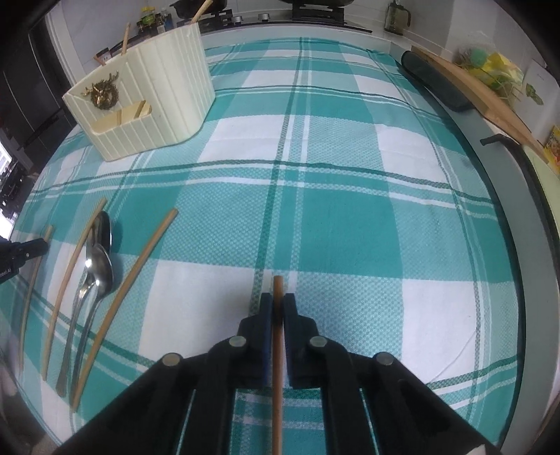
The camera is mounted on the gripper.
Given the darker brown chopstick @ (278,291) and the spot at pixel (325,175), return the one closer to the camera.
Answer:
the darker brown chopstick @ (278,291)
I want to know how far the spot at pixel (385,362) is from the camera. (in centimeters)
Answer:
6.1 cm
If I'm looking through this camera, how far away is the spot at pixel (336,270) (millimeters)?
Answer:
133 mm
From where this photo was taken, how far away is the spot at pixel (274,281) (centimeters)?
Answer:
12.9 cm
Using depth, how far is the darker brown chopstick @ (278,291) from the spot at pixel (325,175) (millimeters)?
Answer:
101 mm
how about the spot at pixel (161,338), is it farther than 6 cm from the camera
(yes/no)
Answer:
yes
